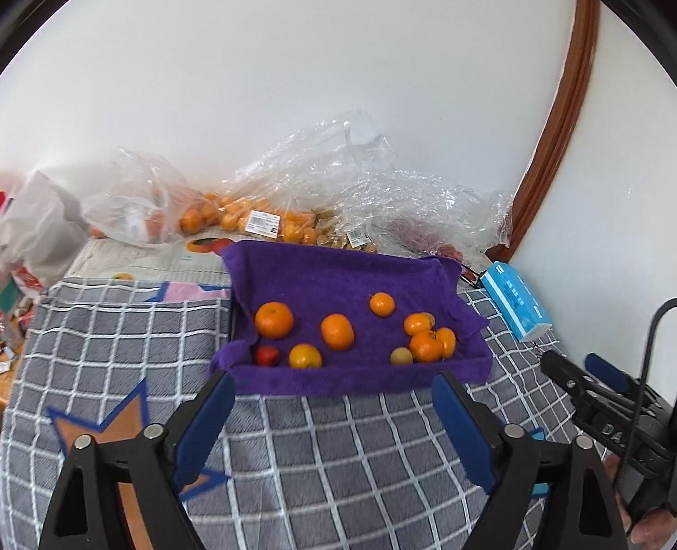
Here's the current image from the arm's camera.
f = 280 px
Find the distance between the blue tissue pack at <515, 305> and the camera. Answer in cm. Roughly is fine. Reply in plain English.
The depth of the blue tissue pack at <515, 305> is 42 cm.
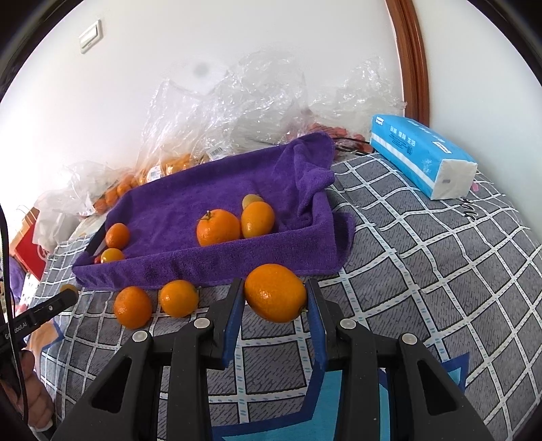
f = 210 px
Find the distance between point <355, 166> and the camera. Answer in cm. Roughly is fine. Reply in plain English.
The depth of point <355, 166> is 26 cm.
